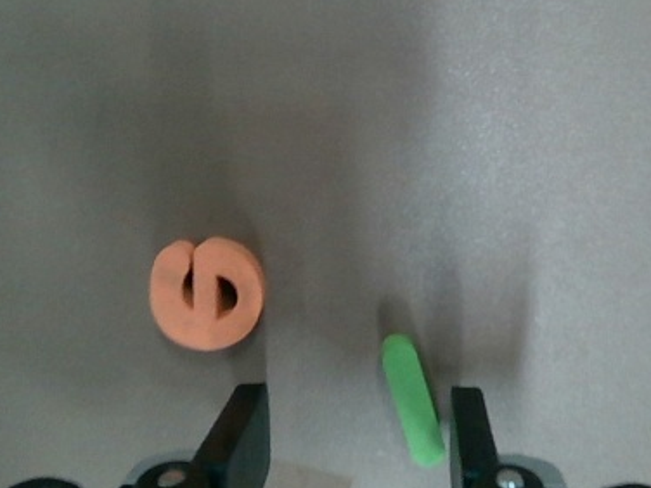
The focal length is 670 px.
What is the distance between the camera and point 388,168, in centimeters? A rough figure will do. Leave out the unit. 16
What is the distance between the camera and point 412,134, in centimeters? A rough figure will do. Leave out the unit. 16
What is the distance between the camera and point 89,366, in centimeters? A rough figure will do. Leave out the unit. 17
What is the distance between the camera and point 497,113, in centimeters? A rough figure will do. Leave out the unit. 16
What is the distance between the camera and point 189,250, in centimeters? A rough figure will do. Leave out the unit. 16
